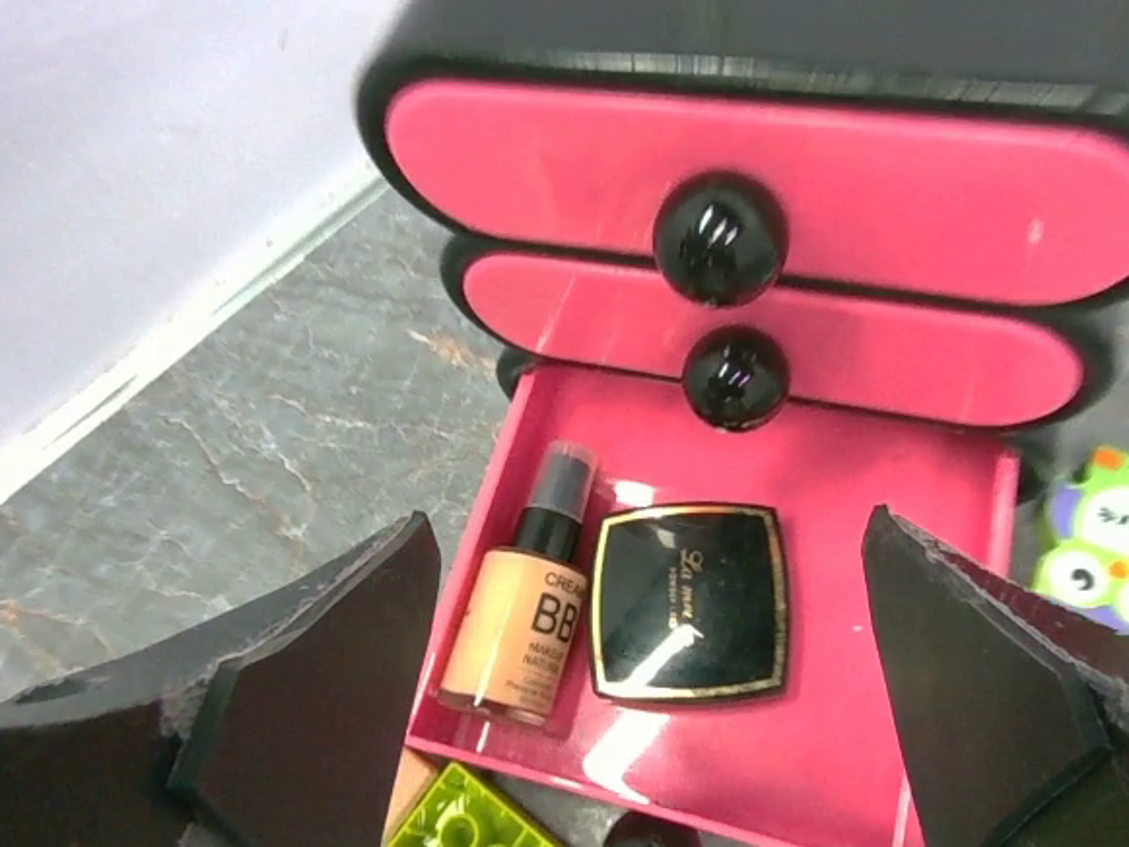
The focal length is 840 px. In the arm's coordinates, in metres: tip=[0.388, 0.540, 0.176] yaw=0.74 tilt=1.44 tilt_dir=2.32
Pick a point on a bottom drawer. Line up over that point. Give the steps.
Bottom drawer: at (774, 770)
Spot straight below the gripper: (705, 723)
Gap right in the picture ≈ 0.021 m
Gap up in the picture ≈ -0.015 m
Picture right, in the arm's axes = (cos(yaw), sin(yaw)) = (cos(0.74), sin(0.74)) = (0.738, 0.674)
Picture up, in the arm's axes = (-sin(yaw), cos(yaw)) = (-0.674, 0.738)
Move = gap right · picture right + gap up · picture up = 0.021 · (0.738, 0.674) + (-0.015) · (-0.674, 0.738) = (0.026, 0.003) m
Target = tip + move = (0.388, 0.540) + (0.026, 0.003) = (0.414, 0.543) m
Length of the move = √(0.026² + 0.003²) = 0.026 m
Already lined up (within 0.02 m)? 0.026 ≥ 0.02, so no
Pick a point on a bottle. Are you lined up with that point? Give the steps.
Bottle: at (527, 595)
Spot straight below the gripper: (705, 723)
Gap right in the picture ≈ -0.053 m
Gap up in the picture ≈ 0.034 m
Picture right, in the arm's axes = (cos(yaw), sin(yaw)) = (cos(0.74), sin(0.74)) = (0.738, 0.674)
Picture up, in the arm's axes = (-sin(yaw), cos(yaw)) = (-0.674, 0.738)
Move = gap right · picture right + gap up · picture up = -0.053 · (0.738, 0.674) + 0.034 · (-0.674, 0.738) = (-0.062, -0.011) m
Target = tip + move = (0.388, 0.540) + (-0.062, -0.011) = (0.326, 0.529) m
Length of the move = √((-0.062)² + (-0.011)²) = 0.063 m
Lined up (within 0.02 m)? 0.063 ≥ 0.02, so no
